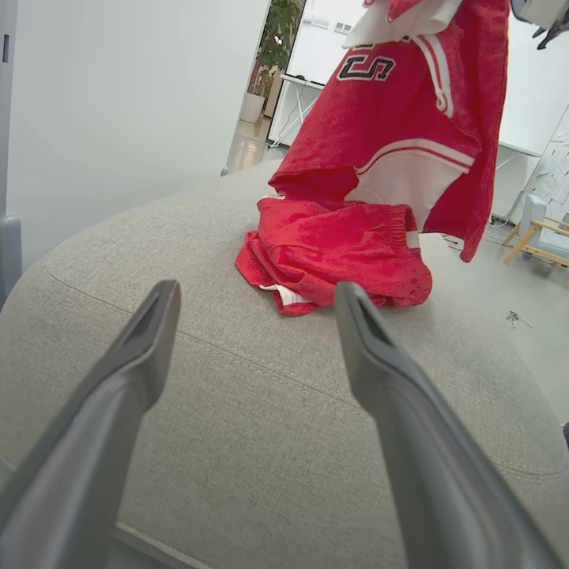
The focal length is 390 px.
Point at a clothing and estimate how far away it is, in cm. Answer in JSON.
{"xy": [394, 147], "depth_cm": 38.1}
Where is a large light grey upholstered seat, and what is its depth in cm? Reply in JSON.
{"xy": [258, 488], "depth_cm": 29.7}
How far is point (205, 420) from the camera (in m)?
0.30
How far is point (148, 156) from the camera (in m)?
0.93
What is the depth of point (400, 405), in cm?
7.1
